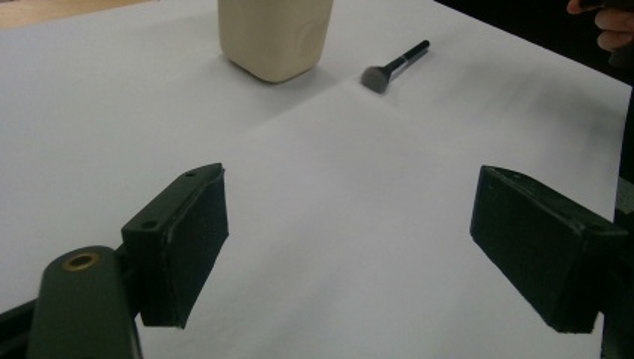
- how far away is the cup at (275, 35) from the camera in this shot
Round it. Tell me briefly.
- I'd estimate 26cm.
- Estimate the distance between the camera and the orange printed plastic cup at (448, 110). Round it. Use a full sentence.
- This image doesn't seem to have an orange printed plastic cup in it.
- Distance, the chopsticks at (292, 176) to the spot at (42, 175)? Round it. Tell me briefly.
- This photo doesn't show any chopsticks.
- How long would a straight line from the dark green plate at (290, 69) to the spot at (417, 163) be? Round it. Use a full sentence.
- I don't see any dark green plate in this image.
